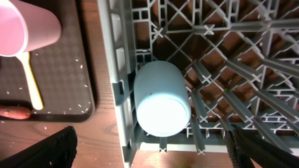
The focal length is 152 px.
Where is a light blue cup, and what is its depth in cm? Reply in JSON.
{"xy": [160, 101], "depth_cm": 14.9}
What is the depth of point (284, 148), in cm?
19.9
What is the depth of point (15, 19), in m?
0.22
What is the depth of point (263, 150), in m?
0.07
